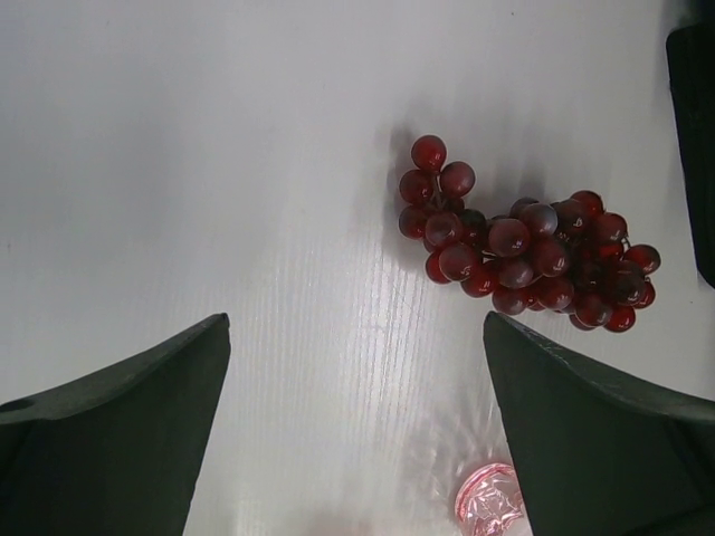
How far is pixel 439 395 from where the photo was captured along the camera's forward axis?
11.72 inches

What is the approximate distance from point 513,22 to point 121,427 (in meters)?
0.303

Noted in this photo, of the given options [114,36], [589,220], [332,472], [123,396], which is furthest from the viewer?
[332,472]

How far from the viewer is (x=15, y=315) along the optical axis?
0.697 feet

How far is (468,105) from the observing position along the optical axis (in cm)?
27.2

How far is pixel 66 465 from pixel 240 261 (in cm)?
18.0

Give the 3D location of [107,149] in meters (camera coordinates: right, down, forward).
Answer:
(-0.126, -0.061, 0.214)

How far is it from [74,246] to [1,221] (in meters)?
0.031

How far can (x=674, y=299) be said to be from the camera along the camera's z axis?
0.354m

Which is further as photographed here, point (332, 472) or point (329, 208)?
point (332, 472)

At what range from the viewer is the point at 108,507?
0.079 metres

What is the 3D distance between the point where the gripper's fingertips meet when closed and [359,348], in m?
0.128

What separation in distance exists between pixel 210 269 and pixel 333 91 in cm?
12.1

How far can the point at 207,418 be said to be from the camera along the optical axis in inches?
5.05

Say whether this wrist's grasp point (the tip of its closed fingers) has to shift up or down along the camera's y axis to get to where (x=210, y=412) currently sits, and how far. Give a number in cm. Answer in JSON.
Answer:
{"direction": "down", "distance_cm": 2.5}

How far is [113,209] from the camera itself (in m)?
0.219

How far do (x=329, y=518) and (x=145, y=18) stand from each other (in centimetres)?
30.7

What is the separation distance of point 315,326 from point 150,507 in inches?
6.70

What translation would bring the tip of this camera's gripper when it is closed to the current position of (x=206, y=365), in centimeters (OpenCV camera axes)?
(-4.4, 1.0, -2.2)

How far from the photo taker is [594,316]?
0.827 ft

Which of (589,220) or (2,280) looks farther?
(589,220)

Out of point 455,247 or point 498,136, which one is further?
point 498,136

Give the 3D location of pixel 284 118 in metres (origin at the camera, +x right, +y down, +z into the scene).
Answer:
(-0.042, -0.084, 0.239)

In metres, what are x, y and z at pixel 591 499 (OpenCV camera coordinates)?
(0.043, 0.043, 0.081)

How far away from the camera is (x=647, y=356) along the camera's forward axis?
1.164ft

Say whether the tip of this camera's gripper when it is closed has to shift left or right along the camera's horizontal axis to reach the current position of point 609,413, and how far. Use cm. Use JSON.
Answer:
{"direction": "right", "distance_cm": 4.5}

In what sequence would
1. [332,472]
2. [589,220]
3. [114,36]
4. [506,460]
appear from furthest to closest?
[506,460], [332,472], [589,220], [114,36]
